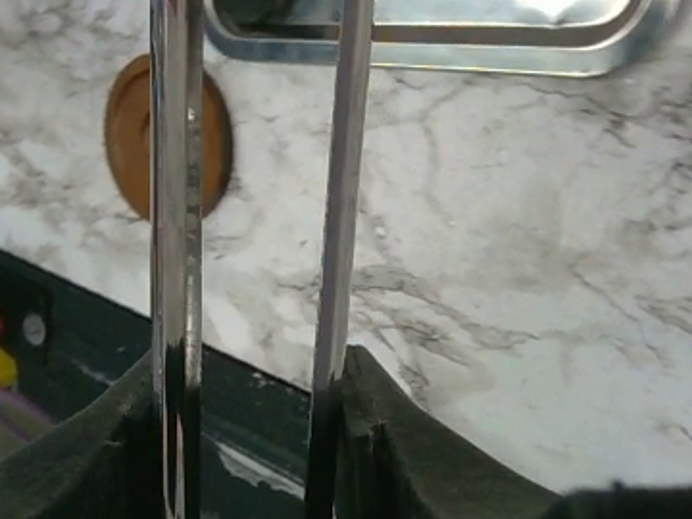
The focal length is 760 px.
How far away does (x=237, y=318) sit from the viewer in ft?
1.58

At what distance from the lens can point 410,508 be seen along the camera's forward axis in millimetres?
70

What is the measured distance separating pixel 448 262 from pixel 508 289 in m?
0.03

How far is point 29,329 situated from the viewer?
24.29 inches

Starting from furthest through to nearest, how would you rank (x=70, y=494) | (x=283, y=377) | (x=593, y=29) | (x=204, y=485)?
1. (x=204, y=485)
2. (x=283, y=377)
3. (x=593, y=29)
4. (x=70, y=494)

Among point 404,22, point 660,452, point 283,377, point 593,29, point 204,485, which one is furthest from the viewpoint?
point 204,485

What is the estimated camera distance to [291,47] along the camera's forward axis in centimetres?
40.4

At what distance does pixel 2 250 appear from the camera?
2.049ft

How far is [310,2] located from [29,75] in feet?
0.87

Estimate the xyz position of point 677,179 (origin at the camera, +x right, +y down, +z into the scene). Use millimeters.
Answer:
(136, -33, 321)

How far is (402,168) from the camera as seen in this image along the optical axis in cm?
39.2

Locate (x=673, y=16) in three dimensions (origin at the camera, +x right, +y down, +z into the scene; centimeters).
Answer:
(13.0, -9.6, 30.8)

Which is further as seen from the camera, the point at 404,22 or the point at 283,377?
the point at 283,377

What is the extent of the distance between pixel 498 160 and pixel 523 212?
27 mm

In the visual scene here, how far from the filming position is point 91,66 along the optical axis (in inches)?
20.15

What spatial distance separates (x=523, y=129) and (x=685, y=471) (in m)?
0.17

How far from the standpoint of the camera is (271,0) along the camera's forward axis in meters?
0.40

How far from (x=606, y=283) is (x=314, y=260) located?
0.534 feet

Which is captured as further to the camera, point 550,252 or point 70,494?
point 550,252

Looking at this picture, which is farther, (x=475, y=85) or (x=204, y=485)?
(x=204, y=485)

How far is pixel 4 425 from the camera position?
67.9 cm

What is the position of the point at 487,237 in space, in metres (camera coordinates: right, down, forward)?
(0.068, -0.011, 0.373)

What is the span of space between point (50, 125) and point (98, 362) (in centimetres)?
18.4
